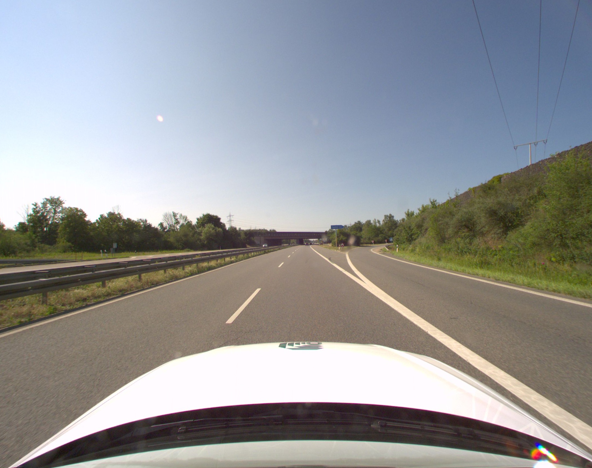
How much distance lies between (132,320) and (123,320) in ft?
0.50

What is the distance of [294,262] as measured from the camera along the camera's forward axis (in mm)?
21019

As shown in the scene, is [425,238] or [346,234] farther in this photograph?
[346,234]

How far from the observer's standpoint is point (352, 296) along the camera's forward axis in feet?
24.4

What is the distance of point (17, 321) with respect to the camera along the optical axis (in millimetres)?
5480

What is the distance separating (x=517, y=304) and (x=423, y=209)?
3560 centimetres

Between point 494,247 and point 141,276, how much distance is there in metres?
19.9

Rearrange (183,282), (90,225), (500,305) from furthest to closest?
1. (90,225)
2. (183,282)
3. (500,305)

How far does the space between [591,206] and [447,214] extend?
50.0 ft

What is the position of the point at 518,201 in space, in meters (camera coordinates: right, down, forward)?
(14.24, -2.02, 16.96)

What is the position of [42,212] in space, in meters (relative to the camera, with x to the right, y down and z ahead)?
(-75.03, -6.21, 78.53)

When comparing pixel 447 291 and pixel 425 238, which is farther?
pixel 425 238

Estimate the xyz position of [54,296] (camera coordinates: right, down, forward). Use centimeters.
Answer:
(-659, 170, 718)

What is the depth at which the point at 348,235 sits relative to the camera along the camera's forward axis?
249 ft

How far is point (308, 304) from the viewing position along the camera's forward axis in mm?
6483

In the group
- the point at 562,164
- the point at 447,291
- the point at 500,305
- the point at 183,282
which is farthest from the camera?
the point at 562,164

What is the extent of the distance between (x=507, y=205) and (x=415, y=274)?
33.4ft

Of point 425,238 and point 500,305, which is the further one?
point 425,238

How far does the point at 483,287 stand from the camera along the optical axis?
8.64m

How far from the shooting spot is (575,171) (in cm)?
1290

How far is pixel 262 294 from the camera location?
307 inches

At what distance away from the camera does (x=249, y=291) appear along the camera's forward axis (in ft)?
27.4

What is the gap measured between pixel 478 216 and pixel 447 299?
1413 centimetres
